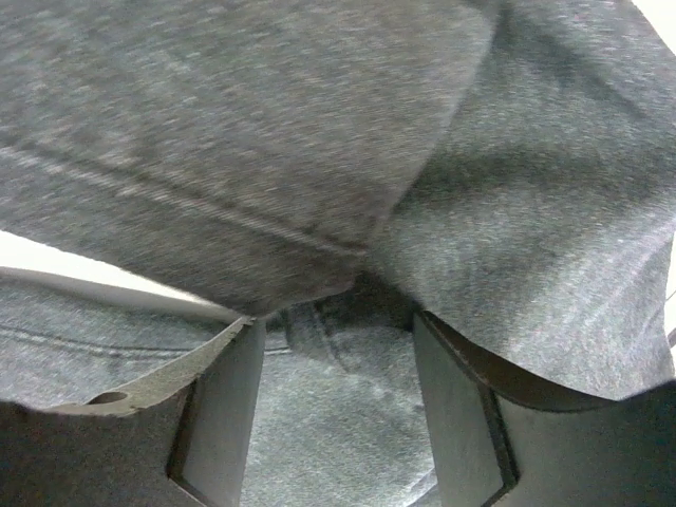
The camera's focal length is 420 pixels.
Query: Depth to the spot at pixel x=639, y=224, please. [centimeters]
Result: Approx. 15.2 cm.
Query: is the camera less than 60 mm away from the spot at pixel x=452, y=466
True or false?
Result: False.
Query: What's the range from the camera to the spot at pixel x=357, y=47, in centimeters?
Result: Approx. 11.2 cm.
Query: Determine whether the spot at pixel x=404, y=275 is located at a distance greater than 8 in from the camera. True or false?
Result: False.
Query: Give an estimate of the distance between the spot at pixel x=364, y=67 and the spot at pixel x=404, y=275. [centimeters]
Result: Approx. 6.4 cm.
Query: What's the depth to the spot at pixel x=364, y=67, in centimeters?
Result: Approx. 11.4 cm.
